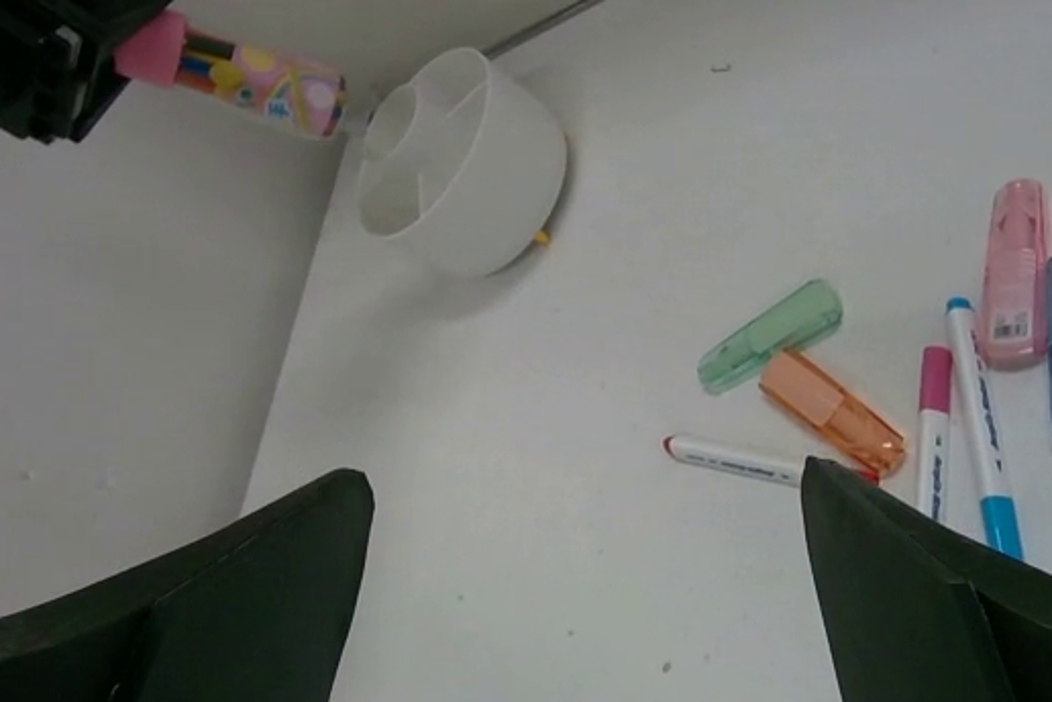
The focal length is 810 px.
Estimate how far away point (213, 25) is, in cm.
80.0
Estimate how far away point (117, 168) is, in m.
0.765
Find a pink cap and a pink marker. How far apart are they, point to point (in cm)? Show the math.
Pink cap: at (938, 360), depth ~ 35.5 cm
Pink marker: at (1014, 319), depth ~ 33.4 cm
Offset in the image plane ~ 2.9 cm
Depth offset = 35.5 - 33.4 = 2.1 cm
Total distance = sqrt(offset in the image plane**2 + depth offset**2) = sqrt(2.9**2 + 2.1**2) = 3.6 cm
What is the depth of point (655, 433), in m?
0.456
